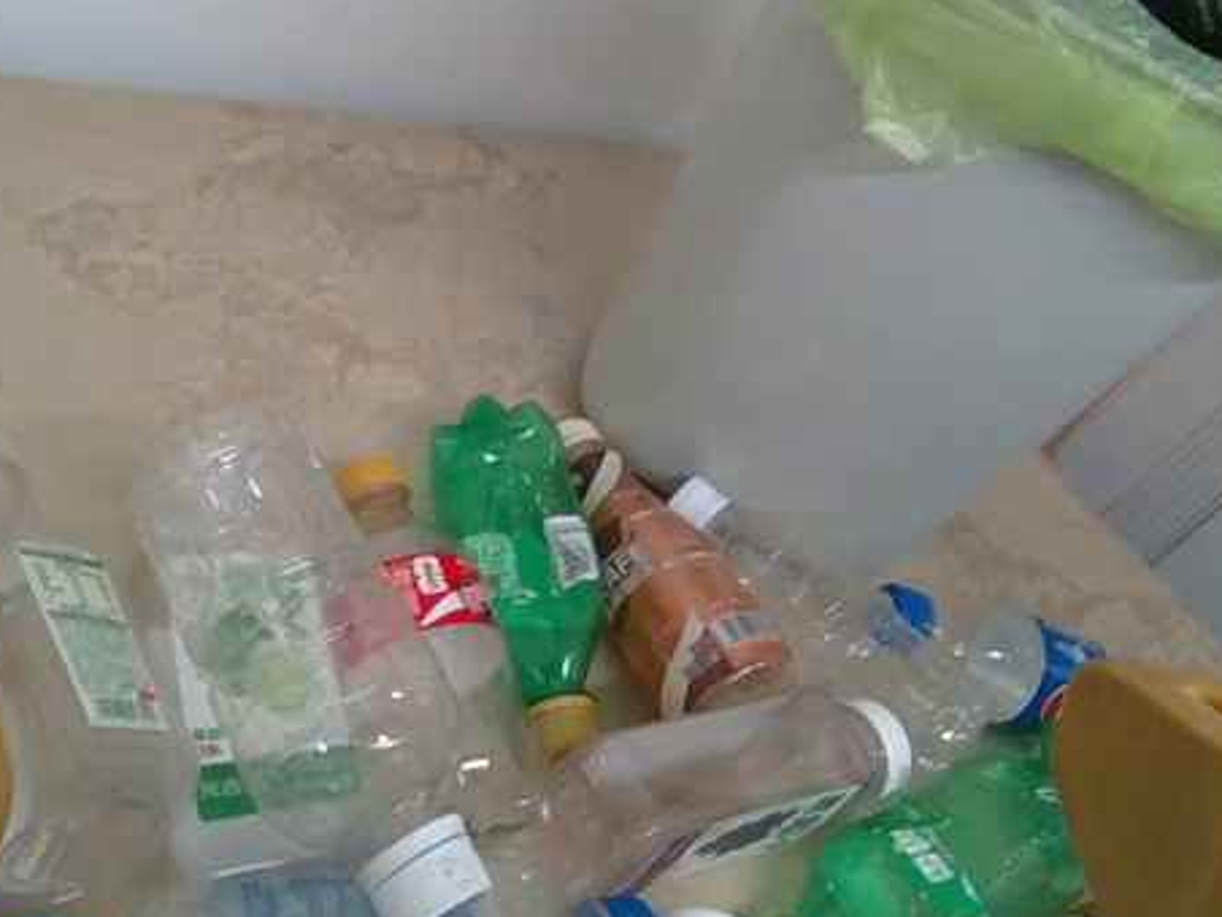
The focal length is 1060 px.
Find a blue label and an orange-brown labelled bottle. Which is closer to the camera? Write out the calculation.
Blue label: pixel (1028, 723), depth ≈ 49.7 cm
Orange-brown labelled bottle: pixel (698, 647), depth ≈ 41.2 cm
Compare the depths: 41.2 < 49.7
Closer to the camera: orange-brown labelled bottle
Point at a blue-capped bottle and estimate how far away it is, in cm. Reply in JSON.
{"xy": [1023, 655], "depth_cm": 49.9}
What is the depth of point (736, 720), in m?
0.385
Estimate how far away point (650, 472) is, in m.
0.536
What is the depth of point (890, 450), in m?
0.480
